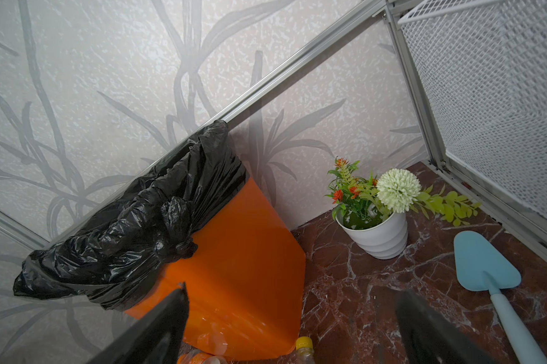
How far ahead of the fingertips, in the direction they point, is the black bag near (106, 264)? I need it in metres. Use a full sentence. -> Along the gripper's pointing direction, the black bag near (106, 264) lies ahead of the fingertips by 0.113 m.
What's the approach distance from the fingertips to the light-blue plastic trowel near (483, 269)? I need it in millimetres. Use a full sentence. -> The remaining forward travel before the fingers are even with the light-blue plastic trowel near (483, 269) is 170 mm.
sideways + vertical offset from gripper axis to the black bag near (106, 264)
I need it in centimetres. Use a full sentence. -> The alignment correction needed for the black bag near (106, 264) in the gripper's frame is 20.5 cm to the left and 10.2 cm down.
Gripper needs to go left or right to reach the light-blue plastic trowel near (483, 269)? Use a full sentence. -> For alignment with the light-blue plastic trowel near (483, 269), the direction of travel is right.
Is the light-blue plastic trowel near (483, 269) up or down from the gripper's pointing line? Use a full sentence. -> For pointing at the light-blue plastic trowel near (483, 269), the required vertical shift in the tool frame is down.
